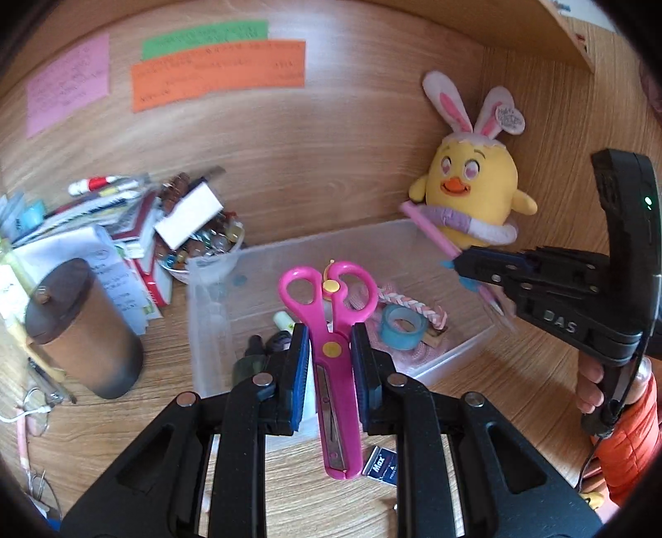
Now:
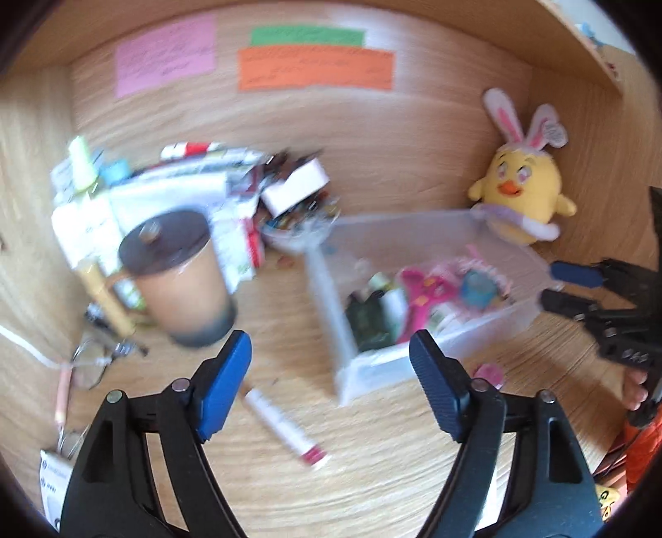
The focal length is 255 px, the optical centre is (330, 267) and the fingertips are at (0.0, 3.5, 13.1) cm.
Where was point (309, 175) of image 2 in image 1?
[200, 201]
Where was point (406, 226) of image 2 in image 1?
[323, 246]
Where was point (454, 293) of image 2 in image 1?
[373, 332]
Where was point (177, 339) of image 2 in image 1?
[93, 389]
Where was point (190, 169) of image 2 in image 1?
[82, 212]
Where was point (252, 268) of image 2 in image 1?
[156, 308]
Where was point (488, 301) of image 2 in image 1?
[418, 340]
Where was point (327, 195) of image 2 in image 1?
[234, 216]
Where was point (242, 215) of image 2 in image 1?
[133, 257]
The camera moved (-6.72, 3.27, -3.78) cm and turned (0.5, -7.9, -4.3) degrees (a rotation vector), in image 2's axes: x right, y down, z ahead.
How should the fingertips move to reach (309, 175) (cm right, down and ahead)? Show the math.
In image 1: (200, 201)
Lens distortion: too large to triangulate
Depth ≈ 28.1 cm
Right of the camera ≈ -2.4 cm
Down from the camera ≈ -10.7 cm
Offset = (right, down, depth) - fingertips = (-2.4, -10.7, 28.1) - (0.0, 3.5, 13.1) = (-2.4, -14.2, 15.0) cm
Between the fingers? no
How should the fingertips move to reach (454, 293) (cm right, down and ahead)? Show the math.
In image 1: (373, 332)
Lens distortion: too large to triangulate
Depth ≈ 24.2 cm
Right of the camera ≈ 12.9 cm
Down from the camera ≈ 2.7 cm
Offset = (right, down, depth) - fingertips = (12.9, 2.7, 24.2) - (0.0, 3.5, 13.1) = (12.9, -0.8, 11.1) cm
Between the fingers? no
